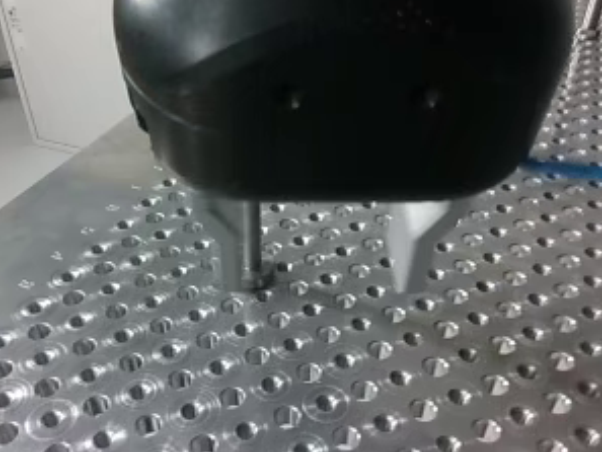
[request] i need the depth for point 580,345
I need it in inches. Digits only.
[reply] 9.1
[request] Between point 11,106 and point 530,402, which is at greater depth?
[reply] point 11,106
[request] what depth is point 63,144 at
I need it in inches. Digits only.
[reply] 67.3
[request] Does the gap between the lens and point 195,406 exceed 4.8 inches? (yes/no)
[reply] Yes.
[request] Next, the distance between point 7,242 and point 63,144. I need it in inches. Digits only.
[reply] 61.0
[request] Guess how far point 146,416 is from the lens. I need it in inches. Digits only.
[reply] 7.8
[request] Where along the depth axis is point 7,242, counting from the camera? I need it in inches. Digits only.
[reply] 10.7
